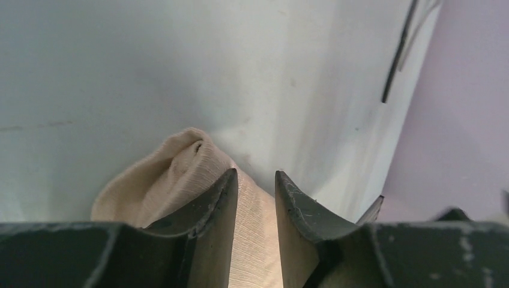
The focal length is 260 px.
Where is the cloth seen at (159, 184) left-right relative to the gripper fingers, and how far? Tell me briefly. Estimate: 0.047 m left.
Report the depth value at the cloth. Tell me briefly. 0.129 m from the camera.
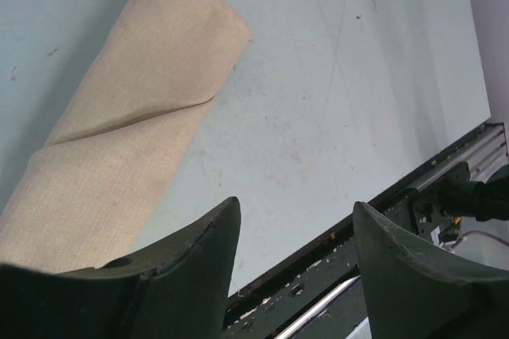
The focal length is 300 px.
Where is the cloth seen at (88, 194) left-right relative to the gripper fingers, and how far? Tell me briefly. Estimate: 0.156 m left.
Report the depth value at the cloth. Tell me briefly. 0.226 m from the camera.
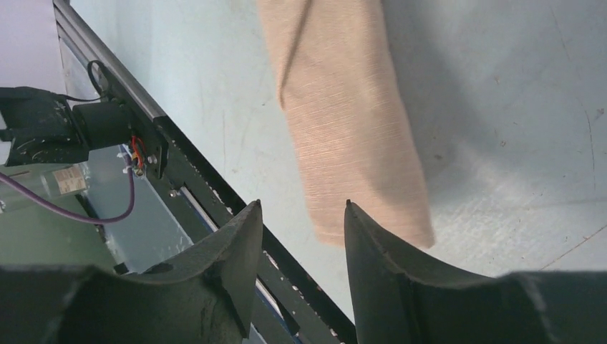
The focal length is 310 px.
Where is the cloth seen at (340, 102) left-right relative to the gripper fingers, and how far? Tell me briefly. Estimate: 0.021 m right.
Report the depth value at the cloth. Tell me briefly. 0.176 m from the camera.
